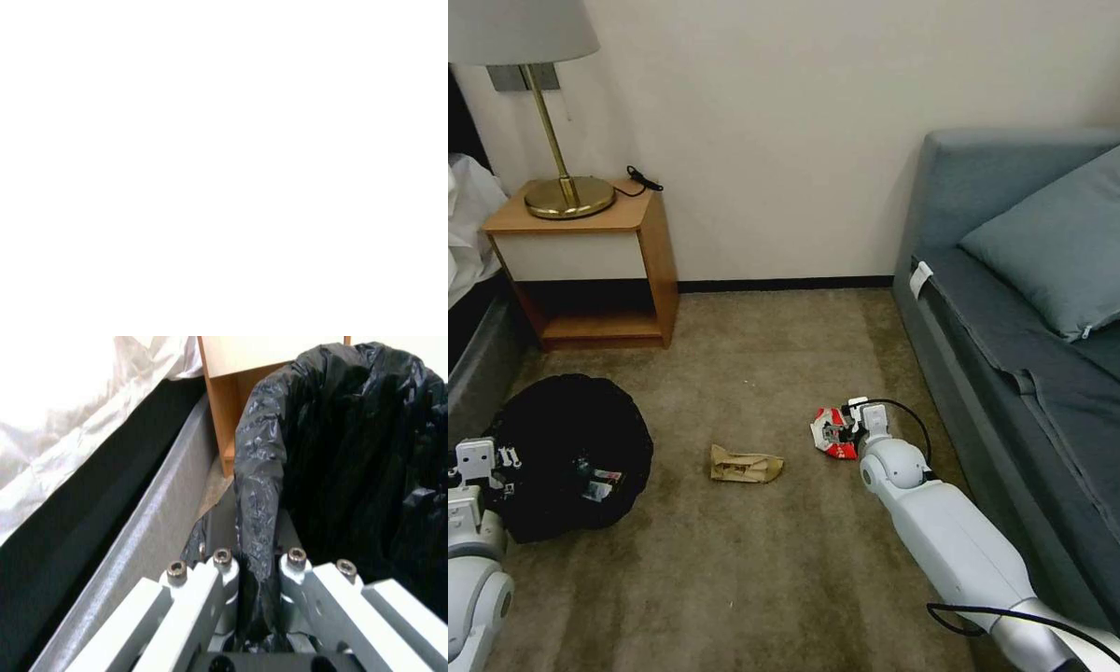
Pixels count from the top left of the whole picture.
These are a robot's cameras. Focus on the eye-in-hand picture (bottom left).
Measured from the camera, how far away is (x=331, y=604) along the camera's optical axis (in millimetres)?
73

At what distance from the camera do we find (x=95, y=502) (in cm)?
41.4

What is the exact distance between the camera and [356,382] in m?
0.16

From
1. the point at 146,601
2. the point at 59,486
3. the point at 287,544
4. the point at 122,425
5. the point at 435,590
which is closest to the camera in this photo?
the point at 146,601

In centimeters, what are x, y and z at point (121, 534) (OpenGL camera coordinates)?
(-20.7, -4.6, -45.4)

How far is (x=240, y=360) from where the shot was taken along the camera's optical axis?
0.62m

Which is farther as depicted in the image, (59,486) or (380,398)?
(59,486)

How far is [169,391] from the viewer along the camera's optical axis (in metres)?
0.66

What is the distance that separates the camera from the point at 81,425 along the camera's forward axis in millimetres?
350

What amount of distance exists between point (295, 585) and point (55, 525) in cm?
38.7

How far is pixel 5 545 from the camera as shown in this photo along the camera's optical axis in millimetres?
286

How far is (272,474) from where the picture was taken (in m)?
0.11

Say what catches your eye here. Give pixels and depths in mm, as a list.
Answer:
- trash bin [355,457]: 182 mm

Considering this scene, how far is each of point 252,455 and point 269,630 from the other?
0.198 feet

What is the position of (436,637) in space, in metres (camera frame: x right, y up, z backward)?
(0.057, -0.027, -0.061)

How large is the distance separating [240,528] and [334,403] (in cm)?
11.1

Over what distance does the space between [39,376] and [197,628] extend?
344 millimetres

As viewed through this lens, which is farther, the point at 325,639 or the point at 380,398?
the point at 380,398
